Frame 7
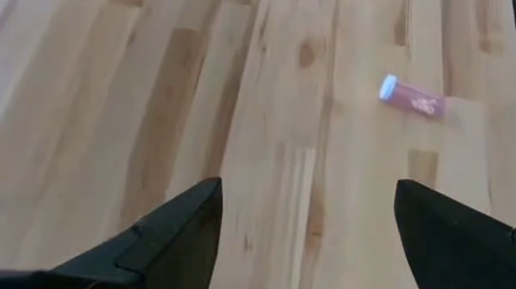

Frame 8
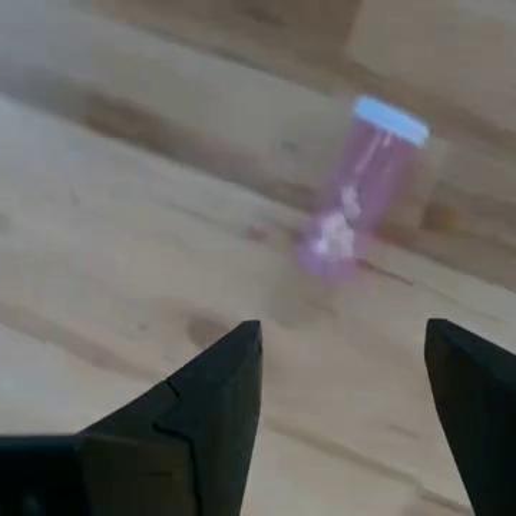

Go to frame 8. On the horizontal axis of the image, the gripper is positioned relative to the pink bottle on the left.
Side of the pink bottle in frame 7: right.
